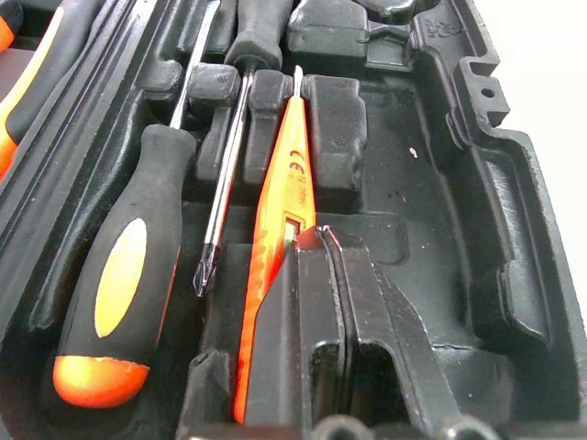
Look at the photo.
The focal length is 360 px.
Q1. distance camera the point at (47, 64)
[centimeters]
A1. 12.2 centimetres

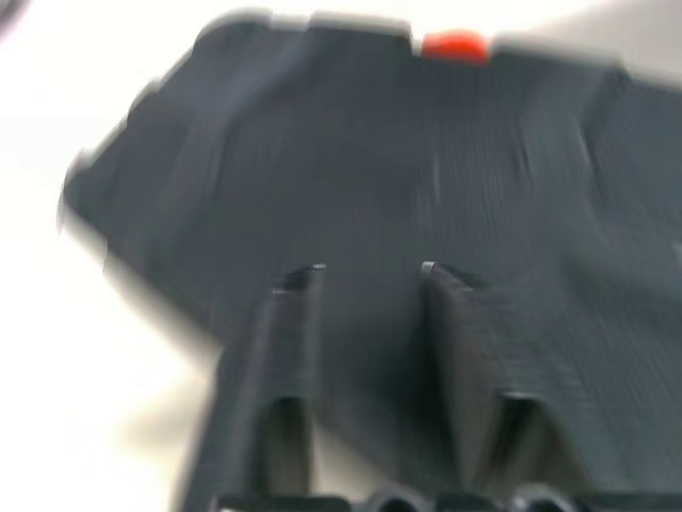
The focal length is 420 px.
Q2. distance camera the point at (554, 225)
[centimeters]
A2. 10.4 centimetres

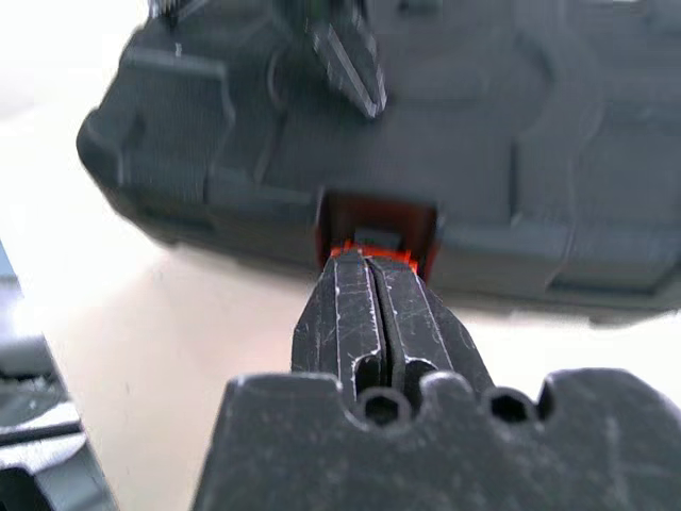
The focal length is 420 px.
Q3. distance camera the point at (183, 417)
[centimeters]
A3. 16.2 centimetres

